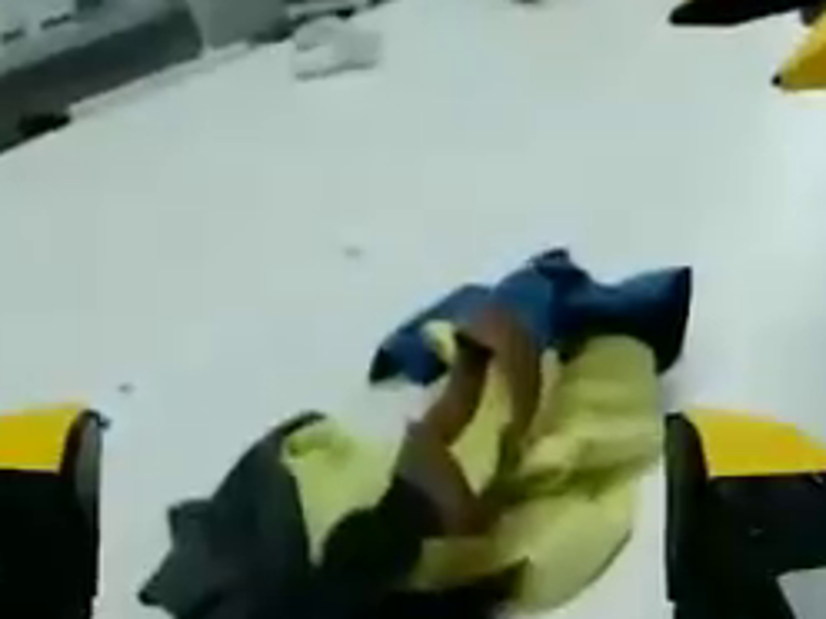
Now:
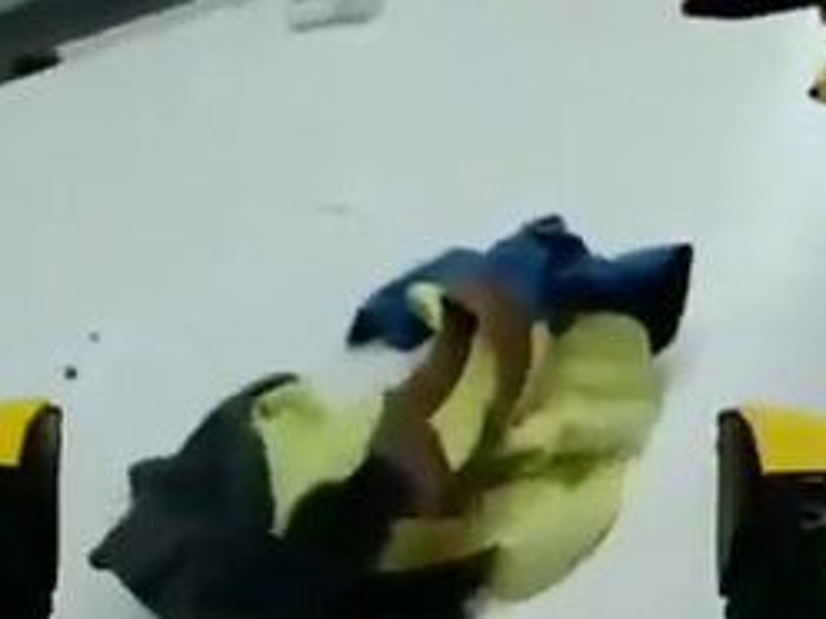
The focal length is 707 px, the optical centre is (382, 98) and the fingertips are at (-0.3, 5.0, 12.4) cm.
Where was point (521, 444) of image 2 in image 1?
[539, 464]
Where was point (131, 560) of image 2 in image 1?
[177, 595]
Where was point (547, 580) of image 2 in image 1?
[572, 590]
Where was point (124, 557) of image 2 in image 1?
[171, 593]
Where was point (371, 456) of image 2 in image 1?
[396, 484]
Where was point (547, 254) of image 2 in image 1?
[553, 285]
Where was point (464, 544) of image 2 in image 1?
[492, 560]
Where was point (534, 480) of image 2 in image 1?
[554, 497]
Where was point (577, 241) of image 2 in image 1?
[581, 272]
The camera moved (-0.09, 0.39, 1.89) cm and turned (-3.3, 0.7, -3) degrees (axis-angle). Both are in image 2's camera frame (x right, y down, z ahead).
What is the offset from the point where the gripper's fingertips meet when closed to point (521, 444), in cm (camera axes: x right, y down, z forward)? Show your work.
Same point in image 1: (539, 464)
Lens distortion: too large to triangulate
Depth by eye ≈ 25.3 cm
Right of the camera ≈ 5.5 cm
Down from the camera ≈ 13.7 cm
From the fingertips = (right, down, depth) − fingertips = (5.5, 13.7, 25.3) − (-0.3, 5.0, 12.4) = (5.8, 8.7, 12.9) cm
Between the fingers? no
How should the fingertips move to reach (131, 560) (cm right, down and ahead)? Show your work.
Same point in image 1: (177, 595)
Lens distortion: too large to triangulate
Depth by eye ≈ 19.6 cm
Right of the camera ≈ -8.7 cm
Down from the camera ≈ 16.1 cm
From the fingertips = (right, down, depth) − fingertips = (-8.7, 16.1, 19.6) − (-0.3, 5.0, 12.4) = (-8.4, 11.1, 7.2) cm
Between the fingers? no
